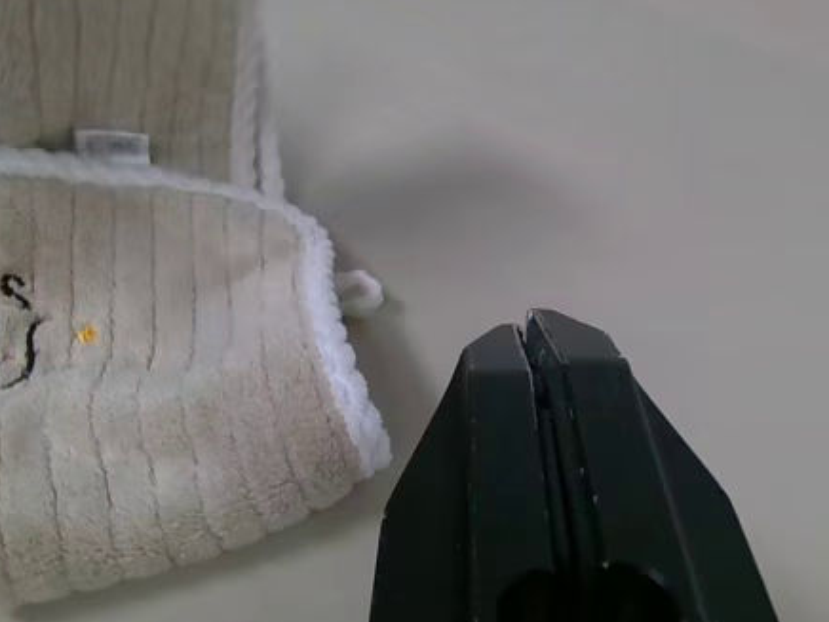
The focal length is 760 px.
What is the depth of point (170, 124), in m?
0.249
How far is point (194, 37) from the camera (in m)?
0.239
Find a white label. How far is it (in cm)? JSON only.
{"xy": [96, 143], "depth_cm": 24.1}
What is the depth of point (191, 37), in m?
0.239
